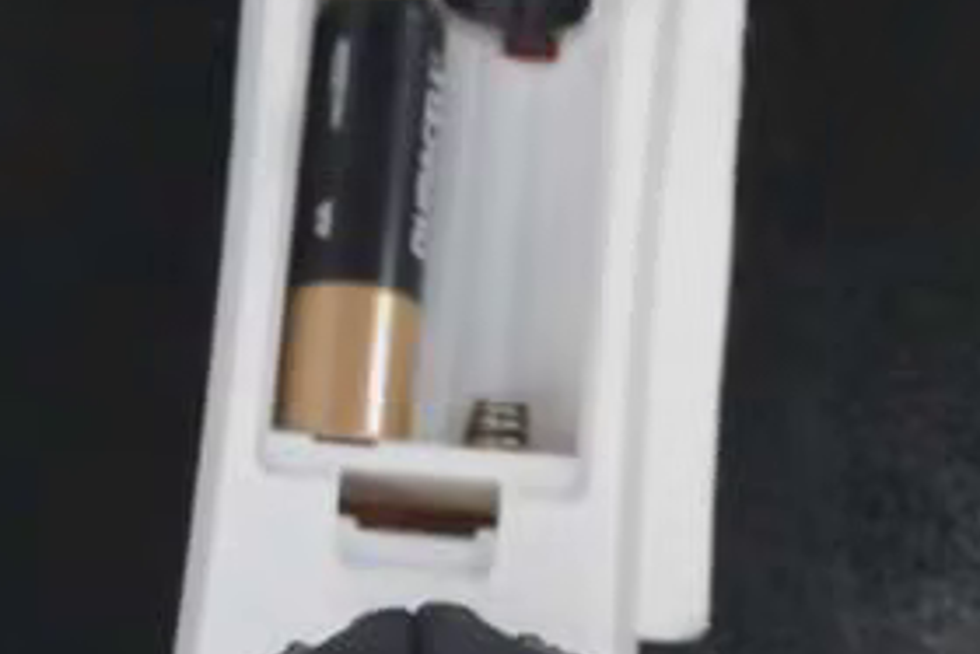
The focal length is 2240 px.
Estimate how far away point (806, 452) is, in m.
0.24
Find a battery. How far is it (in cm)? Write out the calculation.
Location: (372, 61)
Opposite edges: (295, 200), (427, 213)
Apparent span = sqrt((427 - 295)^2 + (213 - 200)^2) = 133 px
Actual span ≈ 1.3 cm
Depth = focal length * actual span / apparent span = 2240 * 1.3 / 133 = 21.9 cm
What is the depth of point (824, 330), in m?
0.24
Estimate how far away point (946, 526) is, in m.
0.24
